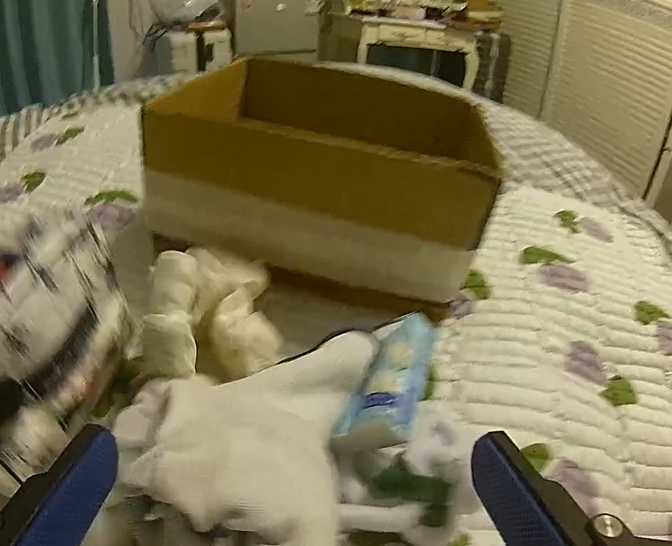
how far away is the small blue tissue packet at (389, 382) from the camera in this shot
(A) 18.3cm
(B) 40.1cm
(A) 18.3cm
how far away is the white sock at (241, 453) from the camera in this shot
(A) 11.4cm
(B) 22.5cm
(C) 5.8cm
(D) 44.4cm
(A) 11.4cm
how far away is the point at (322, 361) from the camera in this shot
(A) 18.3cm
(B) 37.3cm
(A) 18.3cm
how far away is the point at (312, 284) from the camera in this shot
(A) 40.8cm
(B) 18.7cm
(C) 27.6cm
(C) 27.6cm
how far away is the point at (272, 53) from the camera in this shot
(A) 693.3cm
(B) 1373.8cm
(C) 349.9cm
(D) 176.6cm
(D) 176.6cm
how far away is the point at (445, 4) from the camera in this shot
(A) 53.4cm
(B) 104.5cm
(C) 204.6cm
(C) 204.6cm
